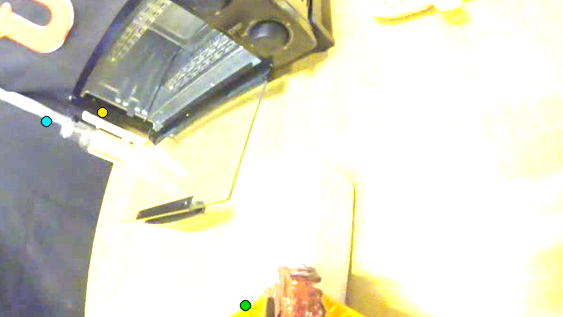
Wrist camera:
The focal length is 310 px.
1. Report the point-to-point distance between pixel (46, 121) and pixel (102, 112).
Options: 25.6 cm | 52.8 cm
52.8 cm
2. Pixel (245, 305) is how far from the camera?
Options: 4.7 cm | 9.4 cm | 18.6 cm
18.6 cm
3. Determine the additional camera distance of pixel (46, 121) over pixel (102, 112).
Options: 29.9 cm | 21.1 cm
29.9 cm
